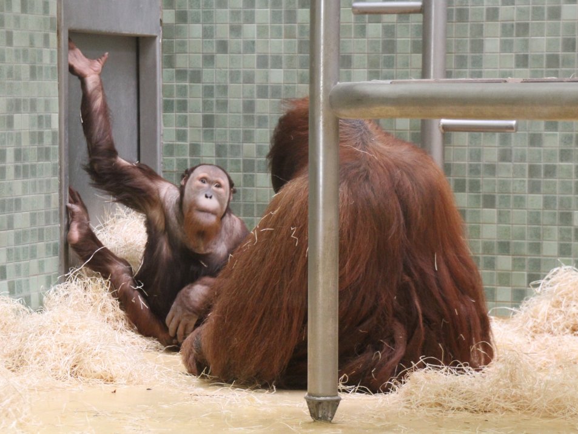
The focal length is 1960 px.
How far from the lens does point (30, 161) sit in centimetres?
575

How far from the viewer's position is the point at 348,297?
15.1 ft

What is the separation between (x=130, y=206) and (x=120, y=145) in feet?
3.36

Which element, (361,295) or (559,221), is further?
(559,221)

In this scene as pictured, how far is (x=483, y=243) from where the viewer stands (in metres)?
6.85

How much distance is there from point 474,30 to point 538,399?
295cm

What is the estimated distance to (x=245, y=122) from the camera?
7.26 meters

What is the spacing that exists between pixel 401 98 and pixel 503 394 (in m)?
0.97

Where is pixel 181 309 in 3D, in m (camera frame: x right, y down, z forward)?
(-0.32, 0.27, 5.82)

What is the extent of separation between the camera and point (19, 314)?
5.50 metres

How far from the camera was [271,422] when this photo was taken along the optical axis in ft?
12.8

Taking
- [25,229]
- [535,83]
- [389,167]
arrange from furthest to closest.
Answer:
1. [25,229]
2. [389,167]
3. [535,83]

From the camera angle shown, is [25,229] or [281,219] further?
[25,229]

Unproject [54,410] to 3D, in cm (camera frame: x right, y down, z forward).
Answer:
(-49, 40, 409)

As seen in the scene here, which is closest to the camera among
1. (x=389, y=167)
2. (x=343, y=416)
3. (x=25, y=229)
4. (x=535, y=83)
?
(x=535, y=83)

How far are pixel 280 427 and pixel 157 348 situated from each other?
6.76 ft

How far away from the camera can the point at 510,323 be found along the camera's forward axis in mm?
6222

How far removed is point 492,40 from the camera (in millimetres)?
6812

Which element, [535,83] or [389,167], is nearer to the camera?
[535,83]

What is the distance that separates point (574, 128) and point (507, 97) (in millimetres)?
3595

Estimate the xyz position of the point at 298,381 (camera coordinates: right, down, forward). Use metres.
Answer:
(0.02, 0.39, 4.68)

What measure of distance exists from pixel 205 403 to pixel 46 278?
1730 millimetres

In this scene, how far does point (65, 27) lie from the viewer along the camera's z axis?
6048 mm
